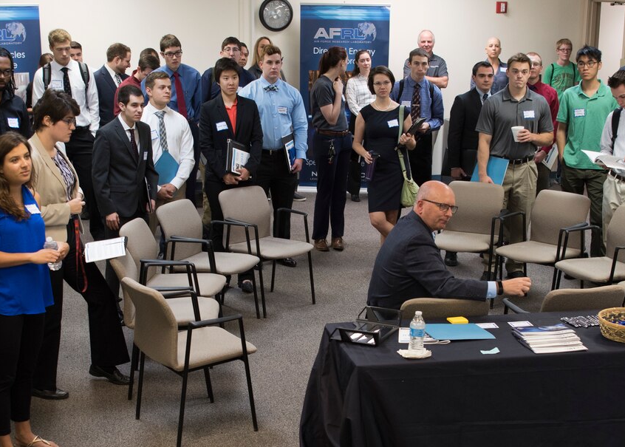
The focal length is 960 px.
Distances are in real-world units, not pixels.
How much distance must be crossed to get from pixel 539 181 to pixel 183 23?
5.12 m

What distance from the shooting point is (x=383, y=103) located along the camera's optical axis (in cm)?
810

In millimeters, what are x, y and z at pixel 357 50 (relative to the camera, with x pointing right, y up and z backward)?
(525, 2006, -11481)

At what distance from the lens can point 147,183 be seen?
673cm

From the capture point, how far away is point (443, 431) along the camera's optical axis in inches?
156

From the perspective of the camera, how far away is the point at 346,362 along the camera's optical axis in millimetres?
3999

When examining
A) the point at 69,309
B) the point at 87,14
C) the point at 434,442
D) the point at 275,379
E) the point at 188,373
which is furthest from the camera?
the point at 87,14

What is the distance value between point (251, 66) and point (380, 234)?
12.8 feet

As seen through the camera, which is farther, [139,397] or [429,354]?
[139,397]

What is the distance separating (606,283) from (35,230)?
145 inches

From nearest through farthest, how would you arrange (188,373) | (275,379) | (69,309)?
(188,373)
(275,379)
(69,309)

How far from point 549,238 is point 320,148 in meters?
2.46

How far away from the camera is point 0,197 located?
4281 mm

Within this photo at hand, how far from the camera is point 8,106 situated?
6.44 m

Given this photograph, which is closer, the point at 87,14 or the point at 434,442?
the point at 434,442

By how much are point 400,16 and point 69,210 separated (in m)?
7.59

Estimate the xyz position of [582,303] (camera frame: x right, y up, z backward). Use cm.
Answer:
(137, -41, -485)

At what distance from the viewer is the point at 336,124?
8631 millimetres

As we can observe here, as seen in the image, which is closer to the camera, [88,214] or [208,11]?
[88,214]

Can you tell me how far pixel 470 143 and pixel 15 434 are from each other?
4825 mm

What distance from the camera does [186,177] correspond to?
711cm

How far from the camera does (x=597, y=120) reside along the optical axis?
7608 mm

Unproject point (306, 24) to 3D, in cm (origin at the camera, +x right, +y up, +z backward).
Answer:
(-7, 229, -1141)
